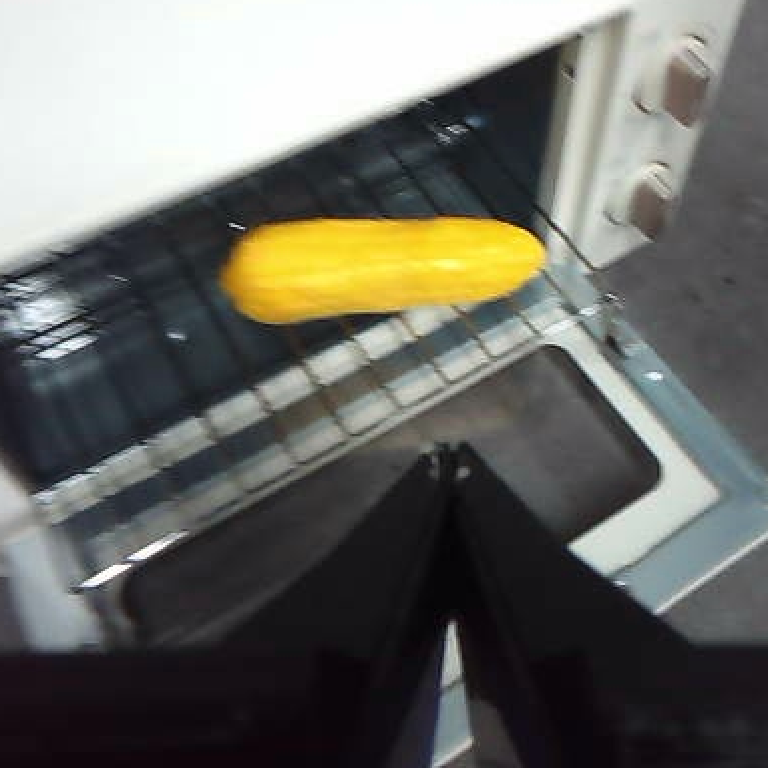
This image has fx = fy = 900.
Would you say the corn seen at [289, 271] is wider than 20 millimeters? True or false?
True.

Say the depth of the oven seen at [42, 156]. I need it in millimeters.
Depth: 278 millimeters.

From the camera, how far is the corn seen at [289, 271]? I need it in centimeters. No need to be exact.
Its depth is about 35 centimeters.

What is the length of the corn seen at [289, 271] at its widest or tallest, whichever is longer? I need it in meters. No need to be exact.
About 0.13 meters.

